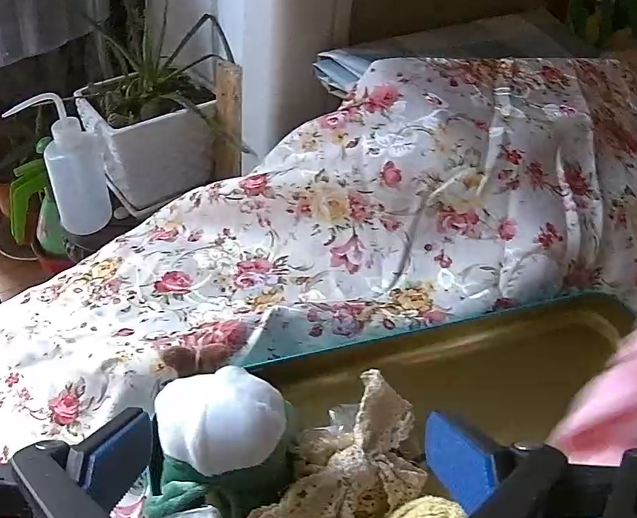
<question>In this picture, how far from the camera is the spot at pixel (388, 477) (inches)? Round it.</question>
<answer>9in</answer>
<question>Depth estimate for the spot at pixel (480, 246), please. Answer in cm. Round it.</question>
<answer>32cm</answer>
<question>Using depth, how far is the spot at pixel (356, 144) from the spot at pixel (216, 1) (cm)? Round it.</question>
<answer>25cm</answer>
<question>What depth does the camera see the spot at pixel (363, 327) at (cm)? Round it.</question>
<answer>30cm</answer>
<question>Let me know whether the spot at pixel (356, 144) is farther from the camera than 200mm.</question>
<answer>yes</answer>
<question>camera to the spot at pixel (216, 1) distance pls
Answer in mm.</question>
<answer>473mm</answer>
